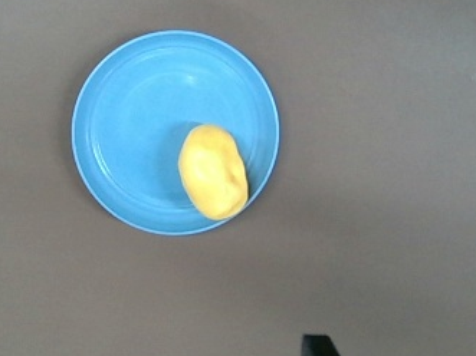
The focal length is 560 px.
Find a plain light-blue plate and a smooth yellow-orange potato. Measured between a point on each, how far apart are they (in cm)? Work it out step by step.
Plain light-blue plate: pixel (173, 81), depth ≈ 54.2 cm
Smooth yellow-orange potato: pixel (212, 170), depth ≈ 50.5 cm
Difference in the image plane ≈ 9.2 cm
Depth difference = 54.2 − 50.5 = 3.7 cm
Distance = √(difference in the image plane² + depth difference²) = √(9.2² + 3.7²) = 9.9 cm
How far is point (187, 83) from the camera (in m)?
0.543
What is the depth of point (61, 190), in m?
0.561
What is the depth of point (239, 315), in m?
0.586
